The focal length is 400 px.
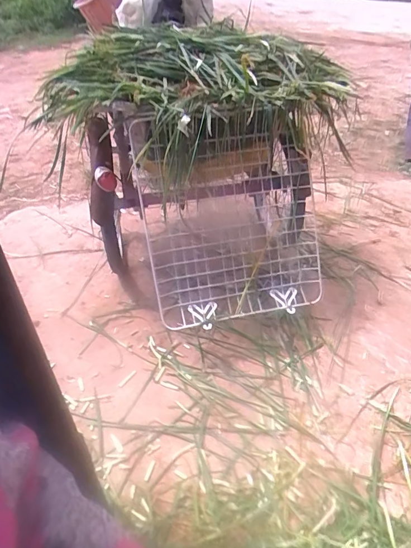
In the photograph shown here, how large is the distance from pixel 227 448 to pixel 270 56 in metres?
0.945

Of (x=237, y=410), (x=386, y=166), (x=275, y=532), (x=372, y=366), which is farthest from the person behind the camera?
(x=386, y=166)

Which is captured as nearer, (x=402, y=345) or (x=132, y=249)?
(x=402, y=345)

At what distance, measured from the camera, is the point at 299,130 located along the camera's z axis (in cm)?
102.6

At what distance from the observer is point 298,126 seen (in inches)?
41.02

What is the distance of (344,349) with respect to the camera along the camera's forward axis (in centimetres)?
112.7

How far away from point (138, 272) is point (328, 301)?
0.646 m

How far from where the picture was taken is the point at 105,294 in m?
1.315

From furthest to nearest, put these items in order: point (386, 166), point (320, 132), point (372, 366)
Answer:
point (386, 166) > point (320, 132) > point (372, 366)

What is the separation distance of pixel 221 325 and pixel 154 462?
432 millimetres

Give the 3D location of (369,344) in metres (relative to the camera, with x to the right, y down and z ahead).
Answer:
(0.462, 0.199, 1.135)

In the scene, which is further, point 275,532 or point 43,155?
point 43,155

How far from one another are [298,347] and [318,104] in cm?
65.4

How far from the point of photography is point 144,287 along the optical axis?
4.550ft

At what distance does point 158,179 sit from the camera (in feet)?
3.299

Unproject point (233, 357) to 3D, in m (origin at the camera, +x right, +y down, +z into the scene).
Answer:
(0.075, 0.227, 1.096)

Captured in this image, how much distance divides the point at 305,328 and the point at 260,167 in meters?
0.481

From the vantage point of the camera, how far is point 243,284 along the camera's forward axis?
1094 mm

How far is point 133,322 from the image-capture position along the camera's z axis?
123.5cm

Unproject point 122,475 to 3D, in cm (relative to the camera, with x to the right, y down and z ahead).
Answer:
(-17.6, 42.8, 85.6)

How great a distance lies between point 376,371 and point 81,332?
0.835 m

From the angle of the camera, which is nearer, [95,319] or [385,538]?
[385,538]

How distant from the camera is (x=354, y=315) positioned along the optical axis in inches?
47.73
